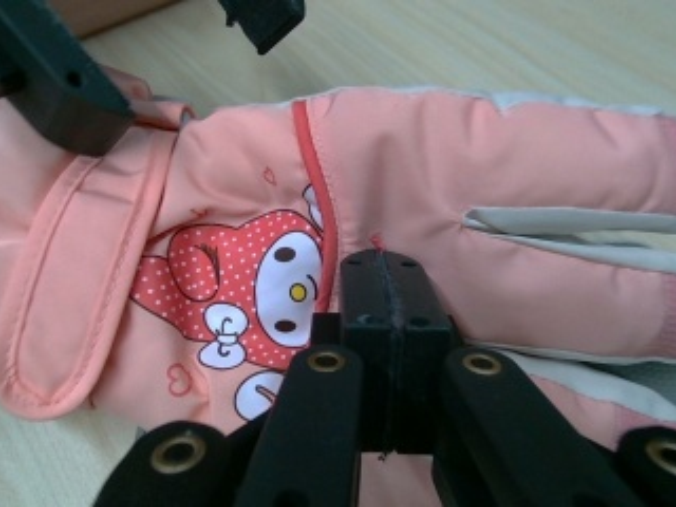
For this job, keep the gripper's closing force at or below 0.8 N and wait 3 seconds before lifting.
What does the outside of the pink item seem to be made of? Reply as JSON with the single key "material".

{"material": "fabric"}

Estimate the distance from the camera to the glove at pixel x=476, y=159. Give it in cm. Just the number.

10.1

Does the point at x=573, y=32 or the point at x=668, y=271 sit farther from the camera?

point at x=573, y=32

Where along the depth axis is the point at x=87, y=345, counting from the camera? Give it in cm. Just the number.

10.9

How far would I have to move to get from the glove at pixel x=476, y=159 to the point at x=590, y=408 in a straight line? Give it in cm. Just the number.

5.4

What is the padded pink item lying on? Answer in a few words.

a pale wood-look surface

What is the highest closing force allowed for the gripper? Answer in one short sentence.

The highest closing force allowed is 0.8 N.

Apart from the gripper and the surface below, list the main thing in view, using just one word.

glove

